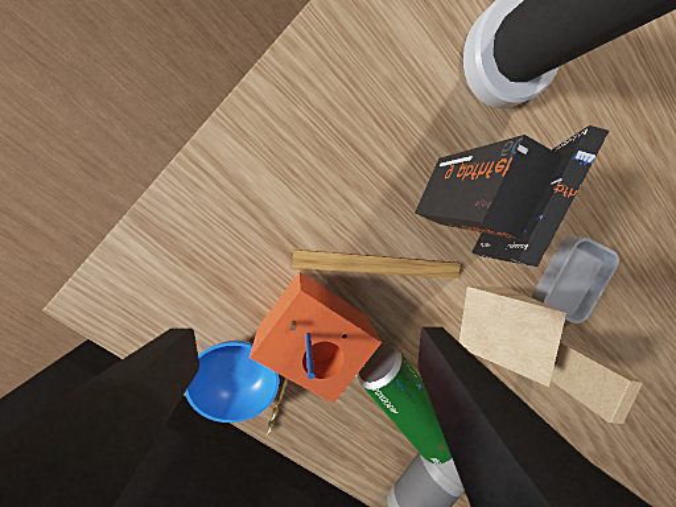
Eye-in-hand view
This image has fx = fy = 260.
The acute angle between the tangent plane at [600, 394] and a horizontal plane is 90°.
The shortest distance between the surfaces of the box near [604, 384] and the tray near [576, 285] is 2 cm.
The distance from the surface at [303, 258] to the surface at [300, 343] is 8 cm.
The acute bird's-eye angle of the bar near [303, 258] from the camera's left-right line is 6°.
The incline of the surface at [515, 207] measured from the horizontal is 0°.
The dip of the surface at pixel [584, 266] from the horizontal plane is 0°.
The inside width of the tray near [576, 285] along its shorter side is 6 cm.
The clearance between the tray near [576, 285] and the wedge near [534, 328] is 4 cm.
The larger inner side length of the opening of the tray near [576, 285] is 9 cm.
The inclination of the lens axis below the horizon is 75°.
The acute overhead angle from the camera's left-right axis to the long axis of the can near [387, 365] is 54°.
